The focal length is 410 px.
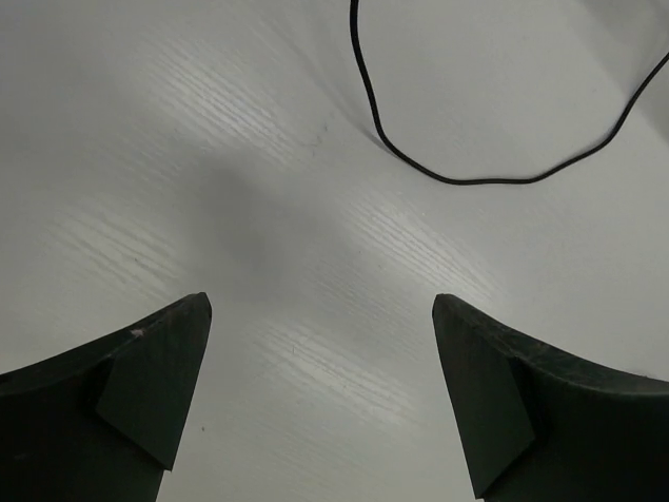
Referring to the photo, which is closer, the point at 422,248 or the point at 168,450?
the point at 168,450

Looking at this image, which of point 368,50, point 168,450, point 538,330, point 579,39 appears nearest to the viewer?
point 168,450

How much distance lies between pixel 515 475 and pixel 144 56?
221 mm

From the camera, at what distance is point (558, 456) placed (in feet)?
0.223

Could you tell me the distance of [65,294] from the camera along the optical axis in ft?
0.693

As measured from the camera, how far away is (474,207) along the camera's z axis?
254mm

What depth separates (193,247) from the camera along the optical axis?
221 mm

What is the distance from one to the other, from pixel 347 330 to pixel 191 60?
0.169 meters

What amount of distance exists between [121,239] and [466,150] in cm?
19.9

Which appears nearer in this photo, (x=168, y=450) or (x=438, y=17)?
(x=168, y=450)

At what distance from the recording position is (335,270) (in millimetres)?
242

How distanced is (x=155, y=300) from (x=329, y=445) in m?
0.144

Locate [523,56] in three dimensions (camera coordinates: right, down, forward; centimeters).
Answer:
(11.1, -11.4, 24.1)

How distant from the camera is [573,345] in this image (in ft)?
0.970

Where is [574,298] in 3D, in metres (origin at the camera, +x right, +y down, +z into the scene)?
(0.169, 0.034, 0.287)

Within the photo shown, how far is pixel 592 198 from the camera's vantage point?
0.273 meters

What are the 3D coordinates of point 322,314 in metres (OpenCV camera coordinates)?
(-0.007, 0.038, 0.246)

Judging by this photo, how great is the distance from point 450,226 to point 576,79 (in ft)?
0.392

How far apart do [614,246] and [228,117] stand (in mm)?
270

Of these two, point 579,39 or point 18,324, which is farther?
point 579,39

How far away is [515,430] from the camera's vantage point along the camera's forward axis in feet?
0.276

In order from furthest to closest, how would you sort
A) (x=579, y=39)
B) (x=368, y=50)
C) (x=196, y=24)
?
(x=579, y=39), (x=368, y=50), (x=196, y=24)

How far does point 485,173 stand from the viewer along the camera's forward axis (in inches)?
9.89
